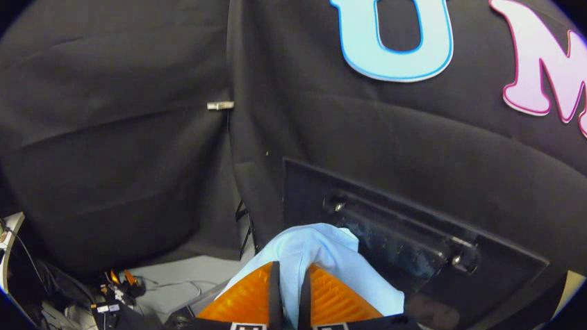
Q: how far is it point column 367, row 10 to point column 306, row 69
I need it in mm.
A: about 286 millimeters
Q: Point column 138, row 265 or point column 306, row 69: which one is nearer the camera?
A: point column 306, row 69
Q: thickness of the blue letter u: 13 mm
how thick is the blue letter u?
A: 13 mm
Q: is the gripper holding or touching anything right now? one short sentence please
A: it seems to be holding a piece of light blue cloth between its orange fingers.
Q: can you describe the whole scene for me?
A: a gripper with orange fingers is at the bottom of the view with some light blue cloth, in front of a backdrop of black fabric. big colourful letters, a blue u and a pink m, are stuck up at the top right, and a black panel with a bar-like handle is below them. at the lower left there's a grey floor with some cables and small electronic-looking bits.
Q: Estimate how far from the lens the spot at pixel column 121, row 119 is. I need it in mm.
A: about 605 millimeters
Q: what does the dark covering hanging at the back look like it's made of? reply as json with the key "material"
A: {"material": "fabric"}
